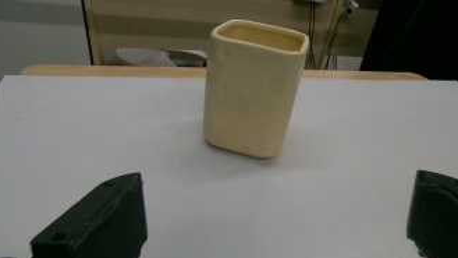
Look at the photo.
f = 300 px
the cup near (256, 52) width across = 0.08 meters
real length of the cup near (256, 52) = 0.13 meters
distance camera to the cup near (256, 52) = 0.24 meters
